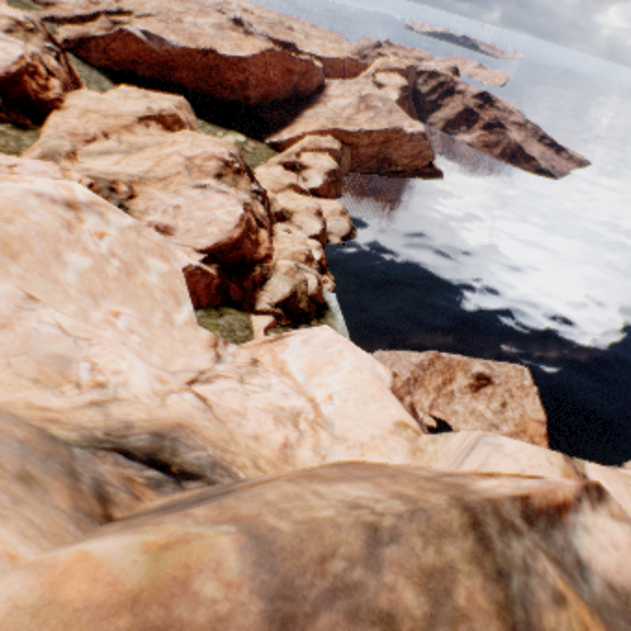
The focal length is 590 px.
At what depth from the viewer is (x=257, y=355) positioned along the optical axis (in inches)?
621

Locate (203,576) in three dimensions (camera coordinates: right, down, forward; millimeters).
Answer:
(-690, 1615, 3947)

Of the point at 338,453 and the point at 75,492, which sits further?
the point at 338,453

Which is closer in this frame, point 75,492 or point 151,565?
point 151,565

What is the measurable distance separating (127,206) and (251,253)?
9.69 m

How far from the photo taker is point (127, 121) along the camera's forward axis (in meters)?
56.5

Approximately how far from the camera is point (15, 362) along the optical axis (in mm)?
10002

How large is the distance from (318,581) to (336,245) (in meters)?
58.4

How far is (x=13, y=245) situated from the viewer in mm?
12898

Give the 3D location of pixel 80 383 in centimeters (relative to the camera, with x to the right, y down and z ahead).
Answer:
(-390, 109, 1037)

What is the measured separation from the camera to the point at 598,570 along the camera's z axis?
4758 mm

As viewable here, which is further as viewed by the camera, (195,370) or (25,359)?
(195,370)

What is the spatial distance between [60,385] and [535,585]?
8156 mm

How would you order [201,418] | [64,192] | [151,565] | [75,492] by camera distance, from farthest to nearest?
[64,192]
[201,418]
[75,492]
[151,565]

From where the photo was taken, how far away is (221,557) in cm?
407

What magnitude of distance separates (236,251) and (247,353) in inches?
1164

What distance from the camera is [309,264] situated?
4930 cm

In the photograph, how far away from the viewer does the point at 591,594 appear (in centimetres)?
450

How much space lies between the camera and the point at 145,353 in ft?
45.7

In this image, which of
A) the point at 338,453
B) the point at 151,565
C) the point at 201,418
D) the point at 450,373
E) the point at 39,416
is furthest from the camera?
the point at 450,373

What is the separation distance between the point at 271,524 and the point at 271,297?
135ft

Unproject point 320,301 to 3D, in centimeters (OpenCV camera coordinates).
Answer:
(50, -131, 4928)

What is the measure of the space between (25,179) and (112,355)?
6.62 metres
